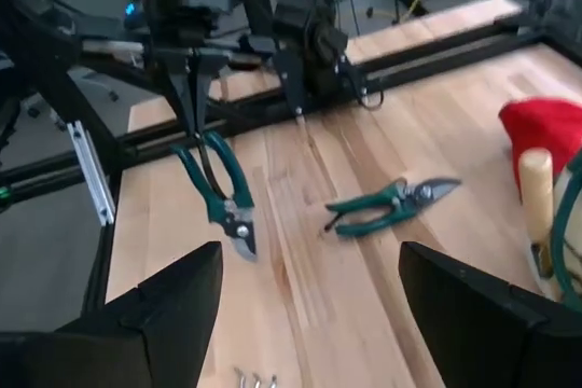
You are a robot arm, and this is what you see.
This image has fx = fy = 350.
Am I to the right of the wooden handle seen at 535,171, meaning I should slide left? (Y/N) N
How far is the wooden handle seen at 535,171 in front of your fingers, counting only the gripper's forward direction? 10.8 cm
